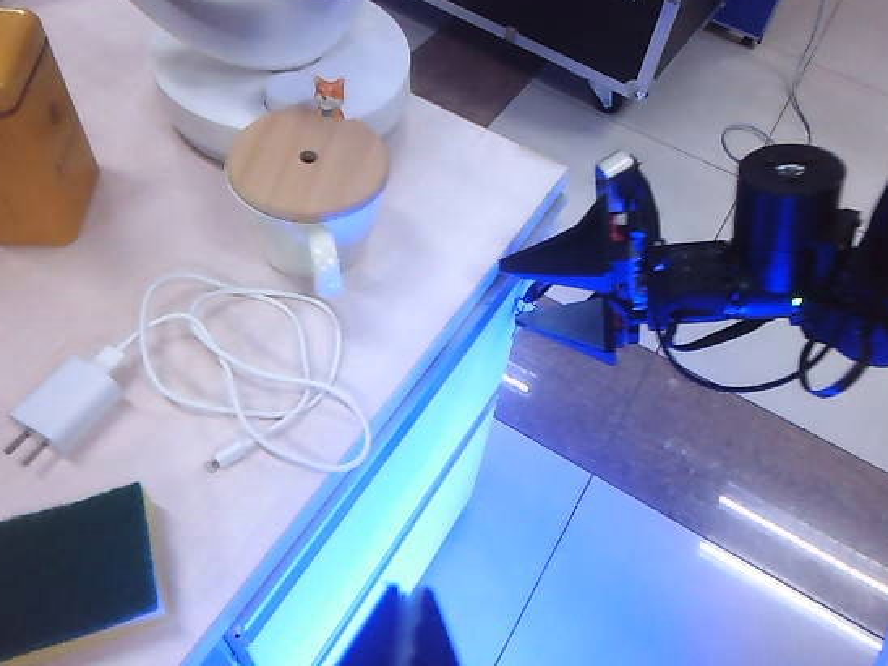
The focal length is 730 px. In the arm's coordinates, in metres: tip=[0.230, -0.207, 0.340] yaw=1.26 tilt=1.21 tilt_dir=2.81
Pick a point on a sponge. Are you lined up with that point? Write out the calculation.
Sponge: at (47, 579)
Where the gripper would land if it went straight down: below the image
Offset right in the image ≈ -0.188 m
Offset up in the image ≈ 0.095 m
Image right, in the arm's axes = (cos(yaw), sin(yaw)) = (cos(1.26), sin(1.26)) = (0.306, 0.952)
Image up, in the arm's axes = (-sin(yaw), cos(yaw)) = (-0.952, 0.306)
Move = offset right × image right + offset up × image up = -0.188 × (0.306, 0.952) + 0.095 × (-0.952, 0.306) = (-0.148, -0.150) m
Target = tip + move = (0.230, -0.207) + (-0.148, -0.150) = (0.082, -0.357) m
Distance to move = √((-0.148)² + (-0.150)²) = 0.211 m
Lined up (within 0.02 m)? 0.211 ≥ 0.02, so no
